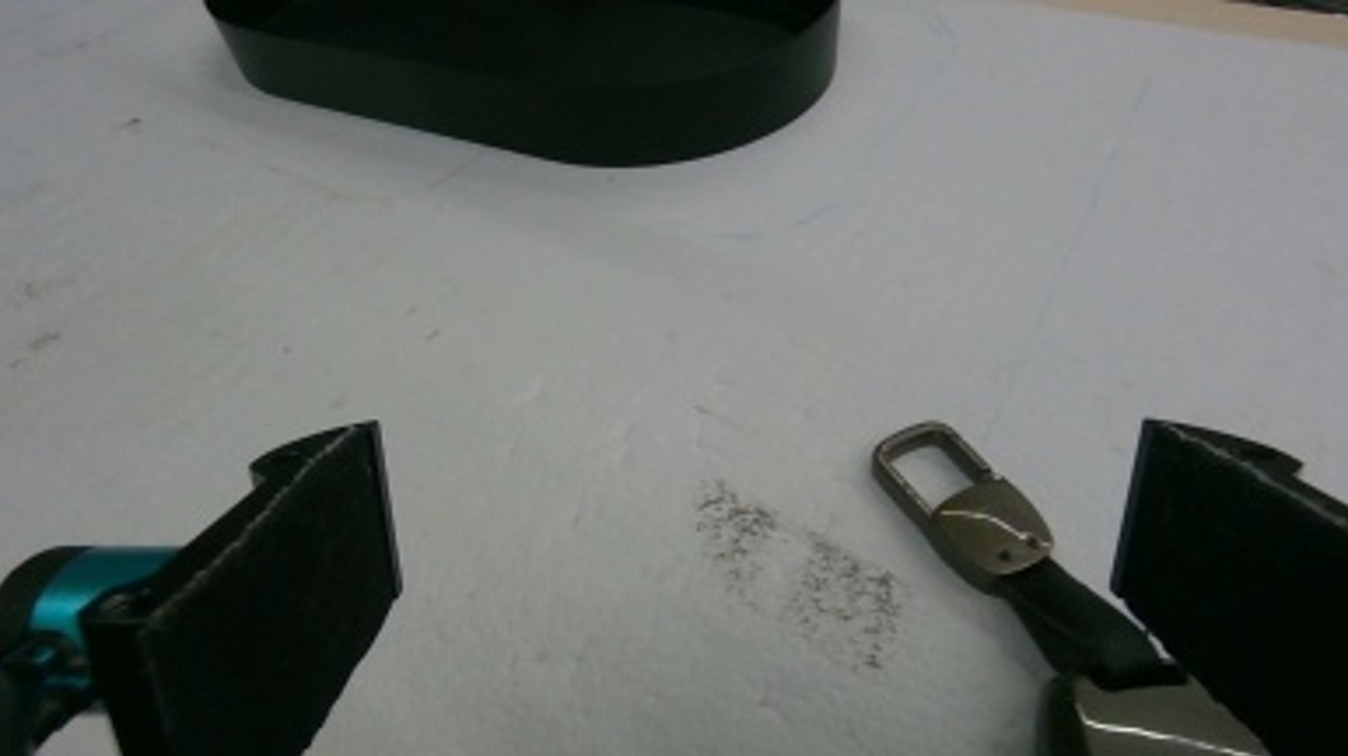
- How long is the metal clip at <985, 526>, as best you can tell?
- ~4 centimeters.
